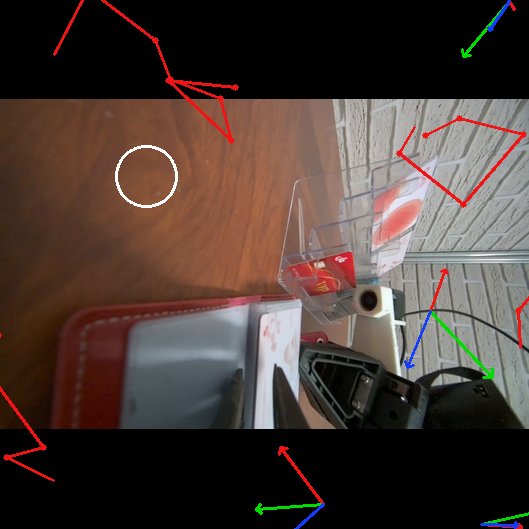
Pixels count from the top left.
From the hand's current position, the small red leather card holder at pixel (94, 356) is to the left.
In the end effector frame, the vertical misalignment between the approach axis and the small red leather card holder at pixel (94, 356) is 5 cm up.
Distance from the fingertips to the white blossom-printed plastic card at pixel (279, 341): 3 cm.
